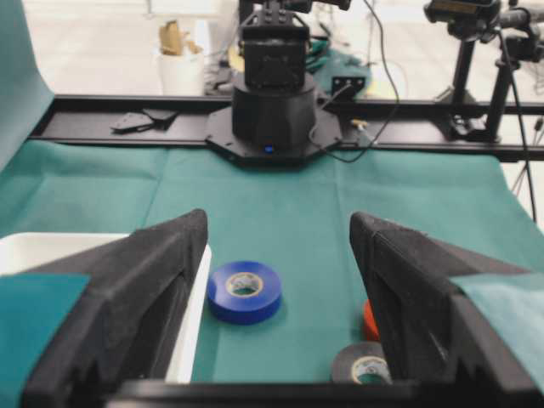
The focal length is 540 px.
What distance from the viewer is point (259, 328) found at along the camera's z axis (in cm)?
50.5

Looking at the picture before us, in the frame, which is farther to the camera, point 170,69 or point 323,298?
point 170,69

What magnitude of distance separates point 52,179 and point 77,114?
0.219 meters

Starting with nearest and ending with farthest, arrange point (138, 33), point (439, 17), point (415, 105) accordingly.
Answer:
point (439, 17)
point (415, 105)
point (138, 33)

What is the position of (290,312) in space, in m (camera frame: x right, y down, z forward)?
(0.026, 0.108, 0.524)

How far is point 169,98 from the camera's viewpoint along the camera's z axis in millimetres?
935

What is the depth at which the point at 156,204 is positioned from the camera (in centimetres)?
68.1

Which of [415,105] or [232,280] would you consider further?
[415,105]

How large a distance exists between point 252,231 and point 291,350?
0.185m

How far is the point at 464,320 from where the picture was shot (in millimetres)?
88

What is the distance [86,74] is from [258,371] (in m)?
2.666

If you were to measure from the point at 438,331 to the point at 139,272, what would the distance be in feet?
0.190

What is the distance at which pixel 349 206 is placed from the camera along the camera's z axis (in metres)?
0.685

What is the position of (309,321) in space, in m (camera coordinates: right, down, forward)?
(0.044, 0.115, 0.513)

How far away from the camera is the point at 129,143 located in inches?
31.97

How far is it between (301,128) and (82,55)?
2.657m

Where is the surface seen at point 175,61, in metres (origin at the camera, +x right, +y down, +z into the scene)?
(-0.330, -0.520, 2.025)

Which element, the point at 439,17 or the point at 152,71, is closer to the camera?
the point at 439,17

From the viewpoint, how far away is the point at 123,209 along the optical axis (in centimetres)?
66.9

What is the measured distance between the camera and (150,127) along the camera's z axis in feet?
2.847

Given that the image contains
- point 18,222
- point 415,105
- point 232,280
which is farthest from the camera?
point 415,105

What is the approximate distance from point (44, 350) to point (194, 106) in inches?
34.11

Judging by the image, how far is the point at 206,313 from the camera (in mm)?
519
